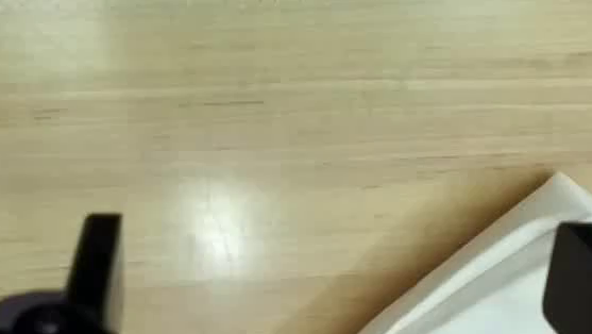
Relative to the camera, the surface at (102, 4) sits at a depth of 295 millimeters.
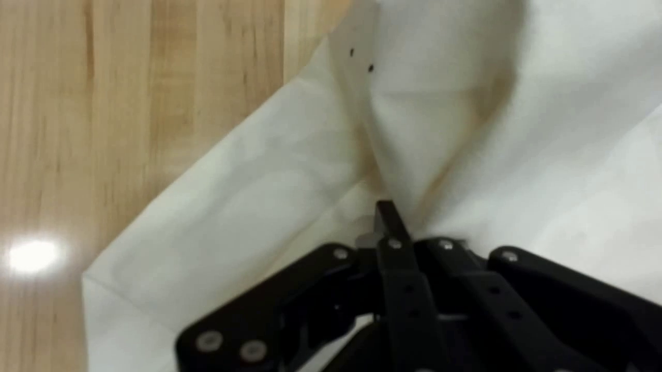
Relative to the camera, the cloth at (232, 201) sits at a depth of 188 millimeters.
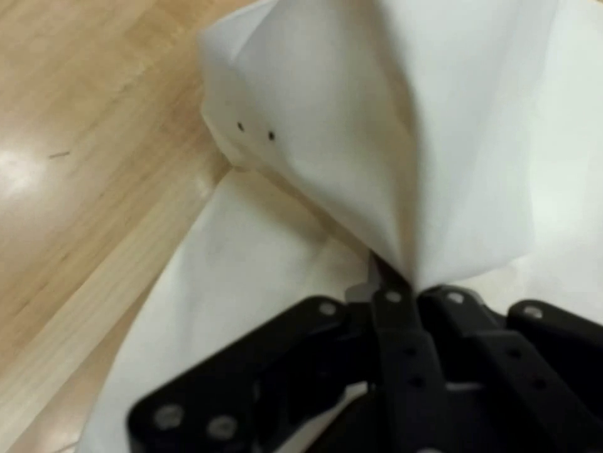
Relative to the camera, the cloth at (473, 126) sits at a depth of 138 millimeters.
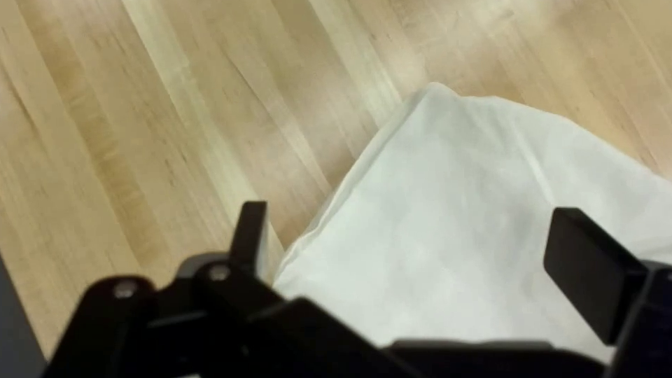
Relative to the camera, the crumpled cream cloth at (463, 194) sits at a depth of 357 millimeters.
